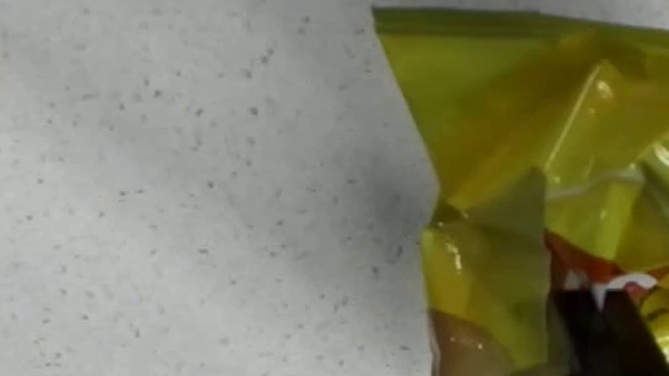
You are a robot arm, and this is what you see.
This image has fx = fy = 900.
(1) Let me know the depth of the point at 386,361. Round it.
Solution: 12in
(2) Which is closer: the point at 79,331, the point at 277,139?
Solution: The point at 277,139
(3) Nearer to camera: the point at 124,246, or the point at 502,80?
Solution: The point at 502,80
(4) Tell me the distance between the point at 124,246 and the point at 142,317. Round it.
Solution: 1in
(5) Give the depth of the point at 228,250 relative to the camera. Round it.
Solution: 12in
